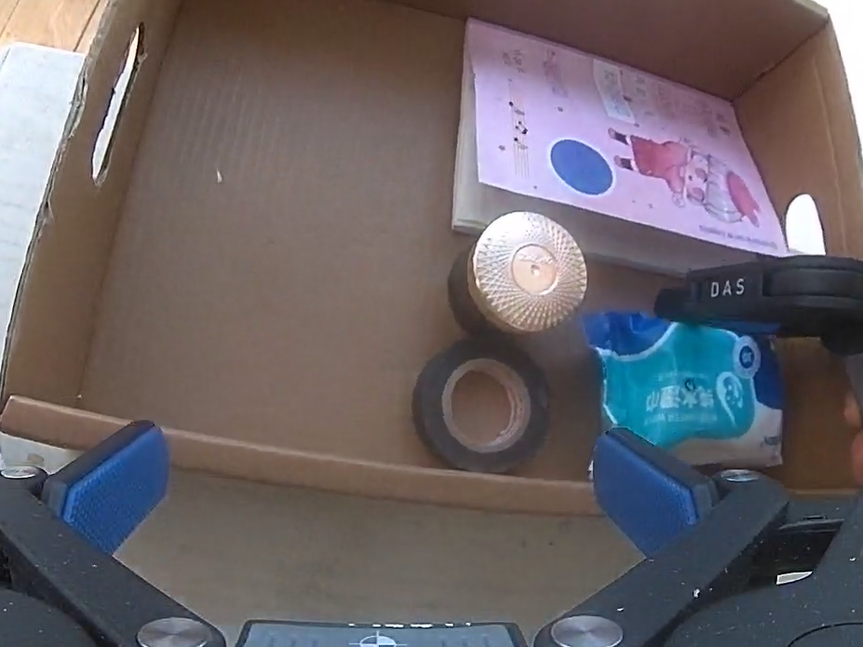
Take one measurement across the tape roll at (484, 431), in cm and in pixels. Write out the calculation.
True size ~ 6.4 cm
Edge pixels: (412, 405), (548, 405)
Size in pixels = 548 - 412 = 136 px
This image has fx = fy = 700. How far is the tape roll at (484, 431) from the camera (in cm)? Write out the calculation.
Distance = focal length * true size / size in pixels = 700 * 6.4 / 136 = 32.9 cm
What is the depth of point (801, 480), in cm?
31.2
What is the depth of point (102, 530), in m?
0.108
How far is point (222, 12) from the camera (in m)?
0.350
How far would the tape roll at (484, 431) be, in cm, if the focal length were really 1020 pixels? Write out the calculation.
Distance = focal length * true size / size in pixels = 1020 * 6.4 / 136 = 48.0 cm
